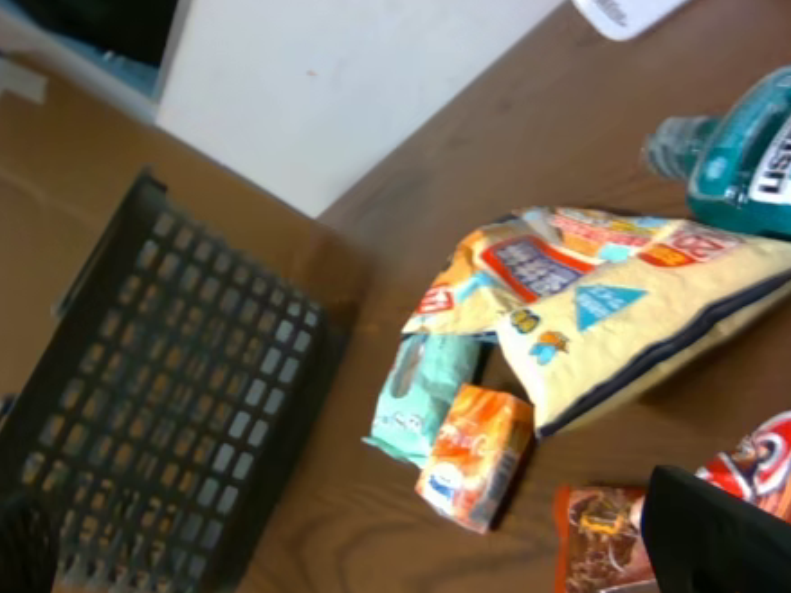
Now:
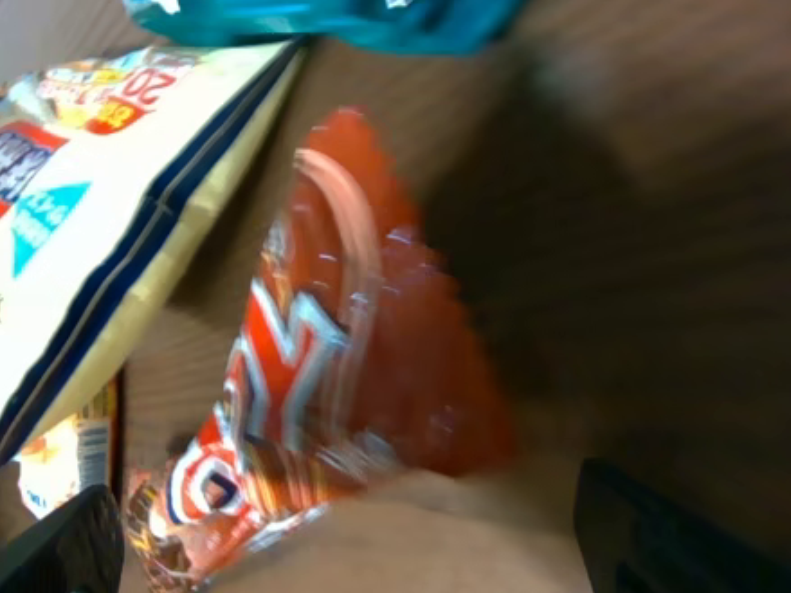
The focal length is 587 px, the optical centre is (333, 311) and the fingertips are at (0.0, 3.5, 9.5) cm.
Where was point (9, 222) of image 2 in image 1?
[571, 297]
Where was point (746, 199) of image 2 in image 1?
out of view
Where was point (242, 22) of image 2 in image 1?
[789, 227]
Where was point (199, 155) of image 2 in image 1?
[740, 299]
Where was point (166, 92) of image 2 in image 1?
[715, 254]
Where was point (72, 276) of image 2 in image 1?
[632, 342]
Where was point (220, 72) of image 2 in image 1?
[763, 253]
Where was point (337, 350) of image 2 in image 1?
out of view
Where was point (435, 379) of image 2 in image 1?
out of view
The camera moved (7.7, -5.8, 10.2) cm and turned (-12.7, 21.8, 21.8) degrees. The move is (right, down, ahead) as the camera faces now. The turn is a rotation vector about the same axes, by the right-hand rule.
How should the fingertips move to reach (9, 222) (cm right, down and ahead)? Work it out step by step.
Match in image 1: (571, 297)
Lens distortion: small
Corrected for the turn = (571, 297) rotated by (12.7, -21.8, -21.8) degrees = (299, 127)
Shift in x = 299 − 9 = 290 px
Pixels from centre = 299 − 333 = -34 px
Depth = (focal length × move right − pixels from centre × move ahead) / shift = (587 × 7.7 − (-34) × 10.2) / 290 = (4519.9 − (-346.8)) / 290 = 4866.7 / 290 = 16.8 cm
Right of the camera = (x − centre x) × depth / focal length = (9 − 333) × 16.8 / 587 = -9.3 cm
Down from the camera = (y − centre y) × depth / focal length = (222 − 311) × 16.8 / 587 = -2.5 cm
From the fingertips = (right, down, depth) − fingertips = (-9.3, -2.5, 16.8) − (0.0, 3.5, 9.5) = (-9.3, -6.0, 7.3) cm
Is that point where the fingertips would close? no
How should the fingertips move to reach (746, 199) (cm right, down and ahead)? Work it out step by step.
Match in image 1: out of view, so can't triangulate
Depth by eye ≈ 8.1 cm
Right of the camera = (x − centre x) × depth / focal length = (746 − 333) × 8.1 / 587 = 5.7 cm
Down from the camera = (y − centre y) × depth / focal length = (199 − 311) × 8.1 / 587 = -1.5 cm
From the fingertips = (right, down, depth) − fingertips = (5.7, -1.5, 8.1) − (0.0, 3.5, 9.5) = (5.7, -5.0, -1.4) cm
Is that point where the fingertips would close? no
